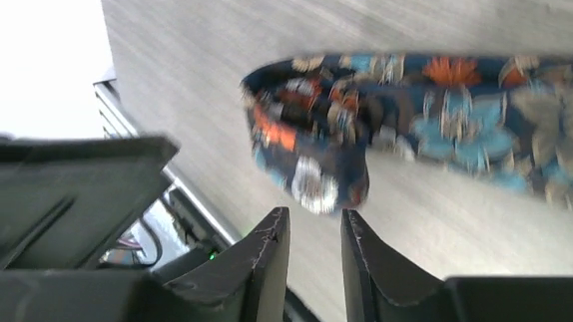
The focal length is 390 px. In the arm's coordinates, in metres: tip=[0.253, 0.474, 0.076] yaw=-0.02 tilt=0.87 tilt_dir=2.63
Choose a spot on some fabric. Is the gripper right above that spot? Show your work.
Fabric: pixel (544, 128)
Where the gripper would land: (350, 195)
Gap right in the image ≈ 0.058 m
Gap up in the image ≈ 0.043 m
Image right, in the arm's axes = (cos(yaw), sin(yaw)) = (cos(-0.02), sin(-0.02)) = (1.000, -0.020)
Image up, in the arm's axes = (-sin(yaw), cos(yaw)) = (0.020, 1.000)
Move = gap right · image right + gap up · image up = 0.058 · (1.000, -0.020) + 0.043 · (0.020, 1.000) = (0.059, 0.042) m
Target = tip + move = (0.253, 0.474) + (0.059, 0.042) = (0.312, 0.516) m
Length of the move = √(0.059² + 0.042²) = 0.072 m
Lined up (within 0.02 m)? 0.072 ≥ 0.02, so no
